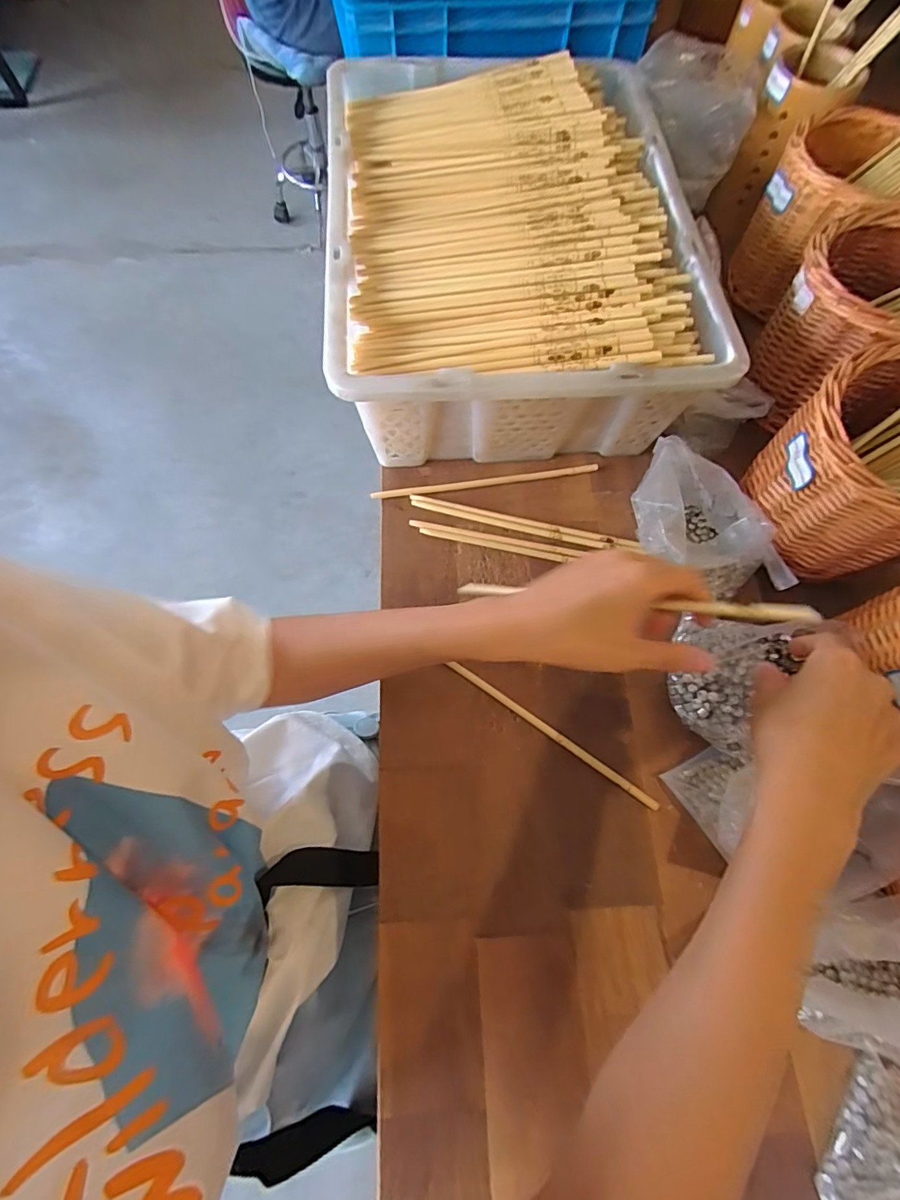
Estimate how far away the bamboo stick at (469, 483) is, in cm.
51.2
